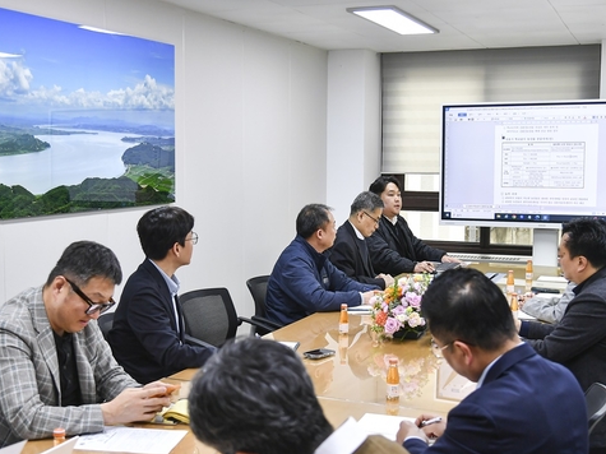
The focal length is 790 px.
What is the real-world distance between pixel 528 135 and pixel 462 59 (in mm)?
1356

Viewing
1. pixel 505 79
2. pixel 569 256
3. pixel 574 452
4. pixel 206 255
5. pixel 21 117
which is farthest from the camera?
pixel 505 79

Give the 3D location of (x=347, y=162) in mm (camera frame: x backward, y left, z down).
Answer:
(-8645, -487, -703)

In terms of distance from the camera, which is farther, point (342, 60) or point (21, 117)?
point (342, 60)

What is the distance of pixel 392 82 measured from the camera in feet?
29.3

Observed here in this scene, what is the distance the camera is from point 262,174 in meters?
7.41

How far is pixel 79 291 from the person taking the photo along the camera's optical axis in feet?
9.07

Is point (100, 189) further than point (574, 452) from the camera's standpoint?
Yes

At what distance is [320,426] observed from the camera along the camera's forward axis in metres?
1.44

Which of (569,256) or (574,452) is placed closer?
(574,452)

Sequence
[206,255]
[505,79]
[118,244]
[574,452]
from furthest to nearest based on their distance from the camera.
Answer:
1. [505,79]
2. [206,255]
3. [118,244]
4. [574,452]

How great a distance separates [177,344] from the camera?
11.9ft

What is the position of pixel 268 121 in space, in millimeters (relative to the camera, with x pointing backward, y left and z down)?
(-7478, 326, -993)

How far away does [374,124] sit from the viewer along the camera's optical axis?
882cm

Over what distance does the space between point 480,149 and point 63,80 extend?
14.3 ft

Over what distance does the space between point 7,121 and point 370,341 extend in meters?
2.40

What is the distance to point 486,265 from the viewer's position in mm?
7282

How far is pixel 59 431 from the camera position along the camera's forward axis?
2422 mm

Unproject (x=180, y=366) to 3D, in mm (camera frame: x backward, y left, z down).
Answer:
(-3610, 562, 641)

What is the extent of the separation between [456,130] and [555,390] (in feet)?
20.0

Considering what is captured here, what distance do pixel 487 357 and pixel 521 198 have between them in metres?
5.84

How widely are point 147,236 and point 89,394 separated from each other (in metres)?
0.97

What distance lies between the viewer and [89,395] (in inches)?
119
